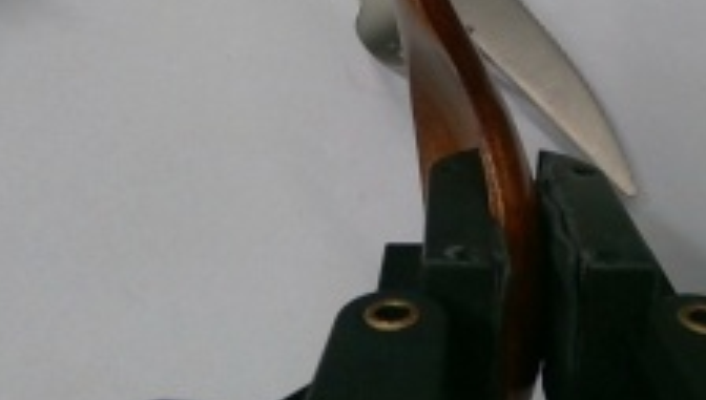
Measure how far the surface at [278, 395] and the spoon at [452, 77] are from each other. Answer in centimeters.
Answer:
9.6
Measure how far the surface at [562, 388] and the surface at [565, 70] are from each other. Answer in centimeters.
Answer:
11.6
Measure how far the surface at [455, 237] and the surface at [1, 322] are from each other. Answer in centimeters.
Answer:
16.8
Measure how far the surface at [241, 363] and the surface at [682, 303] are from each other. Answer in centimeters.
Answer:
12.1
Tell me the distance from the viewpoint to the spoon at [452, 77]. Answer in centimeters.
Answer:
9.2
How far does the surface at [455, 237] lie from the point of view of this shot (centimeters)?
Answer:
7.6
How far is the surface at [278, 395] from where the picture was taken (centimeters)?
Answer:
16.1
